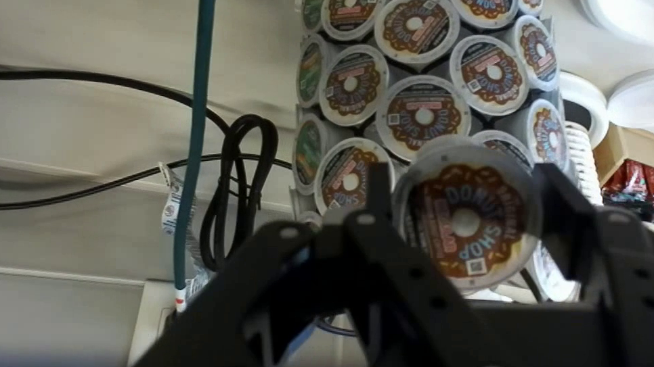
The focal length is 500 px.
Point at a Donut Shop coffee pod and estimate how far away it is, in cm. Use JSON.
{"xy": [465, 202], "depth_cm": 15.6}
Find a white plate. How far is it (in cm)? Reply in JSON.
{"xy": [652, 16], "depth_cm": 42.9}
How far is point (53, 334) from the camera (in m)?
0.459
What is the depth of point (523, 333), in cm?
8.9
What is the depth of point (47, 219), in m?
0.493
